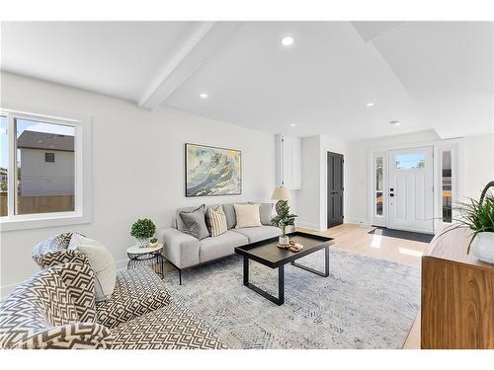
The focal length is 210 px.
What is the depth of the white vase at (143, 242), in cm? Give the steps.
Endpoints: (136, 243), (150, 243)
True size ≈ 17.2 cm
Size in pixels = 150 - 136 = 14 px
Distance = focal length × true size / size in pixels = 210 × 17.2 / 14 = 258.0 cm
